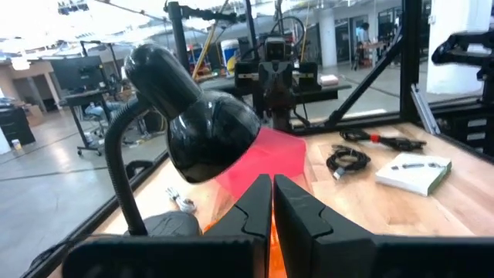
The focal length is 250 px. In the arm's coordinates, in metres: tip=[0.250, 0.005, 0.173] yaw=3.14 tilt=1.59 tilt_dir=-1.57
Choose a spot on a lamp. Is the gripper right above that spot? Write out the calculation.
Lamp: at (213, 127)
Spot straight below the gripper: below the picture
Error right in the picture ≈ -0.054 m
Error up in the picture ≈ 0.177 m
Picture right, in the arm's axes = (cos(yaw), sin(yaw)) = (cos(3.14), sin(3.14)) = (-1.000, 0.002)
Picture up, in the arm's axes = (-sin(yaw), cos(yaw)) = (-0.002, -1.000)
Move = error right × picture right + error up × picture up = -0.054 × (-1.000, 0.002) + 0.177 × (-0.002, -1.000) = (0.054, -0.177) m
Target = tip + move = (0.250, 0.005) + (0.054, -0.177) = (0.304, -0.172) m
Length of the move = √(0.054² + (-0.177)²) = 0.185 m
Lined up (within 0.02 m)? 0.185 ≥ 0.02, so no
